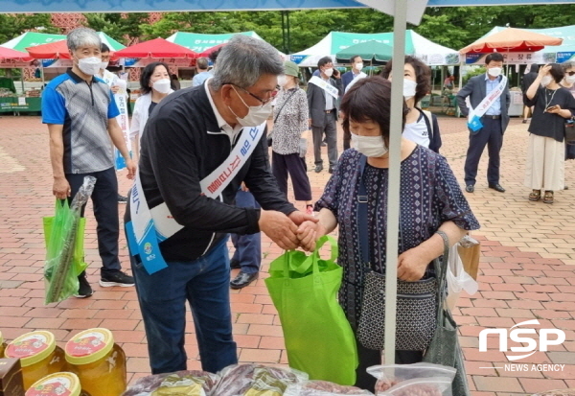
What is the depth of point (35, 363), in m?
1.76
